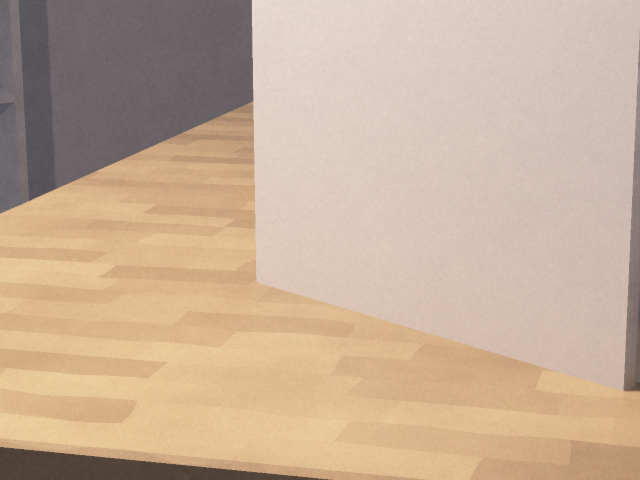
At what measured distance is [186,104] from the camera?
3.01 meters

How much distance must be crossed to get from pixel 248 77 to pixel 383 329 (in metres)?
2.56

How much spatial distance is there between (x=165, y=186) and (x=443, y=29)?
34.1cm

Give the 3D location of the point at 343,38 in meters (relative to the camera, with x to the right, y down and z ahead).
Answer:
(0.009, -0.077, 0.555)

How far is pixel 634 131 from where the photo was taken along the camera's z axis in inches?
18.13

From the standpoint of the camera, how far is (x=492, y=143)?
506mm

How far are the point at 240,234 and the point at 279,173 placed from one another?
0.12m

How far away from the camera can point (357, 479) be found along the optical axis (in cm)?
41.2

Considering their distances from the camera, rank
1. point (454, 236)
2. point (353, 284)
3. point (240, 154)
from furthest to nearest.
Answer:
1. point (240, 154)
2. point (353, 284)
3. point (454, 236)

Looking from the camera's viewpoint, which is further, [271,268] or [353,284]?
[271,268]

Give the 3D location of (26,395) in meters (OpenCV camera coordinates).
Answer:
(-0.097, 0.051, 0.479)

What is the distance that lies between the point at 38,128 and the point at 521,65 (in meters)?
2.44

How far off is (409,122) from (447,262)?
5.4cm

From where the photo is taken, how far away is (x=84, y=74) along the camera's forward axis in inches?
113.09

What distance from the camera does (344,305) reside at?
0.58 m

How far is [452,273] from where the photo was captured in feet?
1.74

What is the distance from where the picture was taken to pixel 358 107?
554mm

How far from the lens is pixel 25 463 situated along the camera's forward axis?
43.9 cm

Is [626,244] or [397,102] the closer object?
[626,244]

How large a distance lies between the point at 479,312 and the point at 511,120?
0.07 metres

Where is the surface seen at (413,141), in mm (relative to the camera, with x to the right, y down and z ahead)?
(35, -36, 535)

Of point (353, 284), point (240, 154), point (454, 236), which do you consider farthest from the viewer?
point (240, 154)
